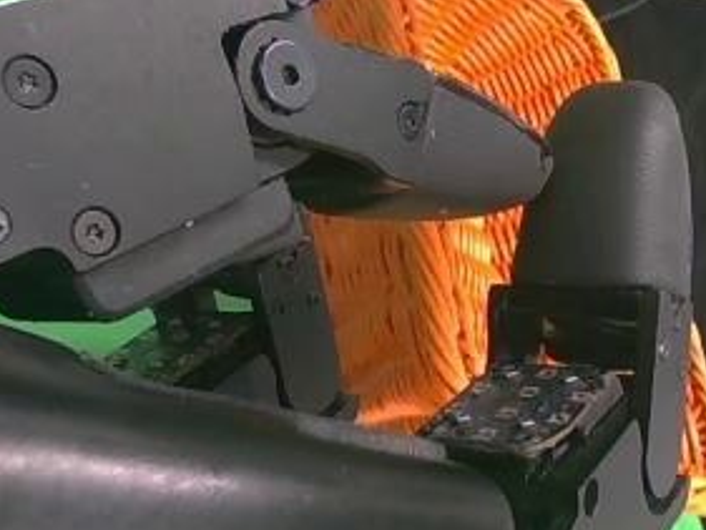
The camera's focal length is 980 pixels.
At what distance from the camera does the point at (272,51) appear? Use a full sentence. The range from the camera to the point at (272,51) is 4.5 in.
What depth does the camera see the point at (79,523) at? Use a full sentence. From where the picture was taken, the point at (79,523) is about 2.9 in away.
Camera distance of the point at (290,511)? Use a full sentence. From the lens, the point at (290,511) is about 3.4 in away.
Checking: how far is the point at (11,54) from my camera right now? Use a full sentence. The range from the camera to the point at (11,54) is 3.8 in.
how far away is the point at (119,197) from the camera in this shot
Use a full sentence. The depth of the point at (119,197) is 4.1 in.
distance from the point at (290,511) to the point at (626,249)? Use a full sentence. The 3D distance between the point at (290,511) and the point at (626,249) comes to 3.4 in.
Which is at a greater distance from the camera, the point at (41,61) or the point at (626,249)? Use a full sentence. Of the point at (41,61) and the point at (626,249), the one with the larger depth is the point at (626,249).
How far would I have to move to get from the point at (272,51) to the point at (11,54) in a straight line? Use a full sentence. As the crow flies, the point at (272,51) to the point at (11,54) is 1.1 in.
